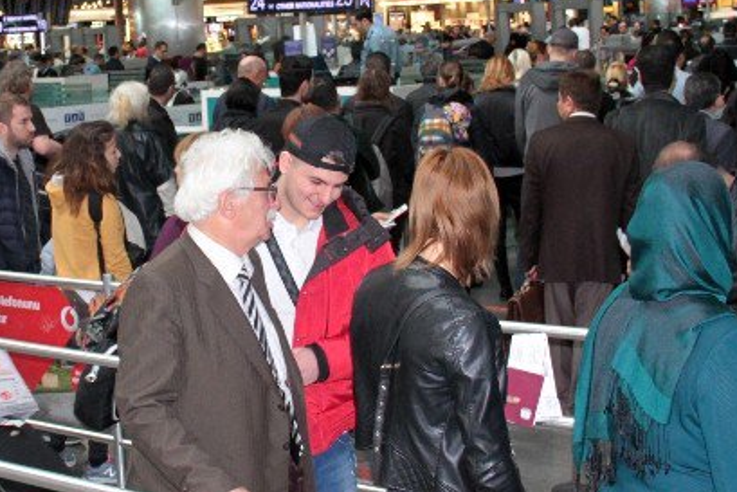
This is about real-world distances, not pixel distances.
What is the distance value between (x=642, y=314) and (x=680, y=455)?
27 cm

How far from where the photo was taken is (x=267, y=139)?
24.6 feet

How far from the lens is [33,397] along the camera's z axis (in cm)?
575

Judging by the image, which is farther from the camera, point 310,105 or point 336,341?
point 310,105

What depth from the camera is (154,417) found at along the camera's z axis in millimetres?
2891

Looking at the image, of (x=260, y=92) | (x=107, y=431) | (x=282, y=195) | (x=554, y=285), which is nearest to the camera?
(x=282, y=195)

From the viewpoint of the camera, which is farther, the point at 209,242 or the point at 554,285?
the point at 554,285

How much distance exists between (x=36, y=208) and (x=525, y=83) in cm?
370

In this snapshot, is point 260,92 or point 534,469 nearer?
point 534,469

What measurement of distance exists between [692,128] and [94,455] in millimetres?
3361

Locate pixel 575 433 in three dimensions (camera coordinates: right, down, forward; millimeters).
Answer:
(427, 389, 3022)

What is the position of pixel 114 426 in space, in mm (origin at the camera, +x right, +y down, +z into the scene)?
(-1005, 713, 5570)

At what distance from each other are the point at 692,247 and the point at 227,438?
1.03 metres

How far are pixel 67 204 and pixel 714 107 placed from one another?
13.8ft

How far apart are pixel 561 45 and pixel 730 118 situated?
224 cm

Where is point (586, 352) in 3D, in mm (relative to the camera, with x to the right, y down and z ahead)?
(448, 219, 3004)

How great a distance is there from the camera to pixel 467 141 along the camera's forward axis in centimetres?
943

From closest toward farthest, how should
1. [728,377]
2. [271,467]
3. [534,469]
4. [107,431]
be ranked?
[728,377] → [271,467] → [534,469] → [107,431]

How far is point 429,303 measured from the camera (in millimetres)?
3063

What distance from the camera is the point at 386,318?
314 centimetres

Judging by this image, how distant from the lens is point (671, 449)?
8.87 feet

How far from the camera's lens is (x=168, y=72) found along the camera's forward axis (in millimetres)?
11118

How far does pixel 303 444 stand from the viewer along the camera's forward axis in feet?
10.6
